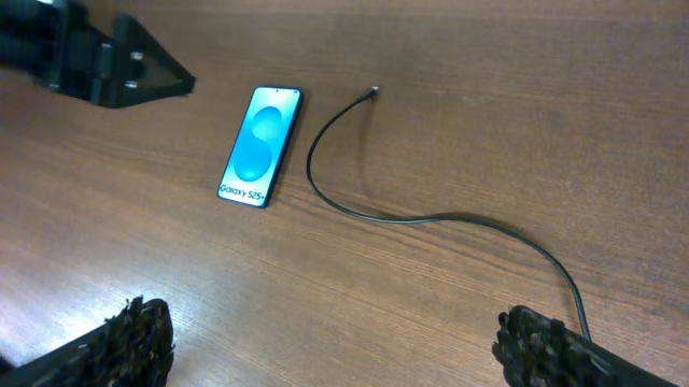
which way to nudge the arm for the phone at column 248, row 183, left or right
left
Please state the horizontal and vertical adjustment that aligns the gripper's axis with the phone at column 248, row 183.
left 4.6 in, down 3.8 in
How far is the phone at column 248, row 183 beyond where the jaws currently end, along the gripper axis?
12.7 in
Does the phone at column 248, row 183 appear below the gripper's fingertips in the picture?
no
